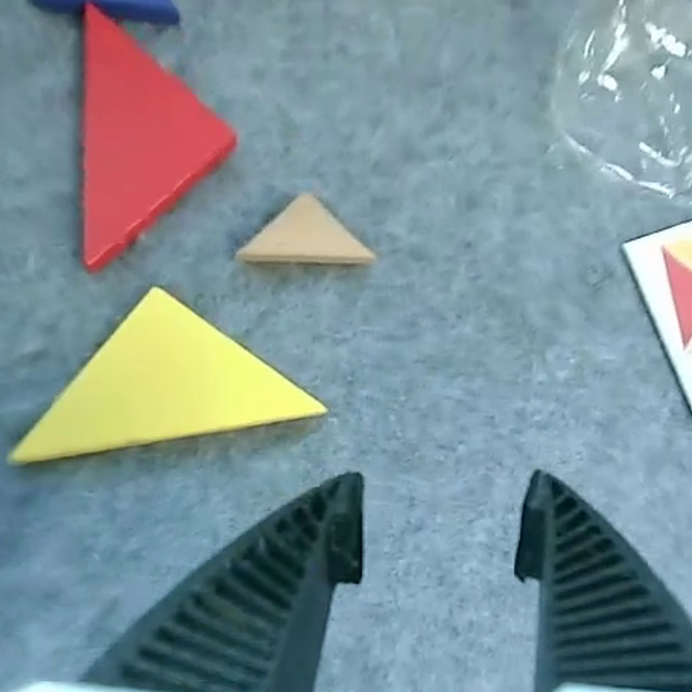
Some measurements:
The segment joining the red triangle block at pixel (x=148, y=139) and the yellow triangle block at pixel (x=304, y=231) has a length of 2.4 inches.
